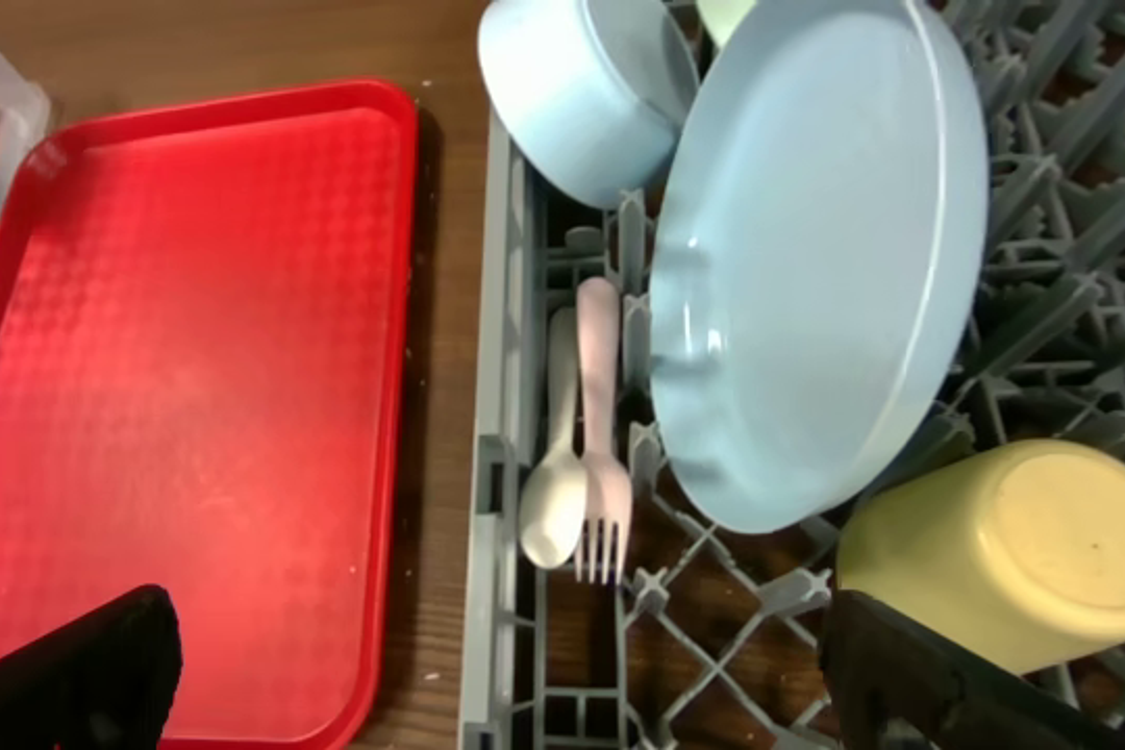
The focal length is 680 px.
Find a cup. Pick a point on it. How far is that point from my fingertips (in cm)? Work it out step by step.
Where the fingertips would meet: at (498, 620), depth: about 9.5 cm
Cup: at (1028, 553), depth: about 18.4 cm
Forward = object depth - fingertip depth = 18.4 - 9.5 = 8.9 cm
Right of the fingertips: about 14.6 cm
Down from the fingertips: about 1.5 cm
Total distance = sqrt(forward^2 + right^2 + down^2) = sqrt(8.9^2 + 14.6^2 + 1.5^2) = 17.2 cm
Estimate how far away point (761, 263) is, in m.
0.27
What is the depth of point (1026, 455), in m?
0.20
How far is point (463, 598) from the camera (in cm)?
32.1
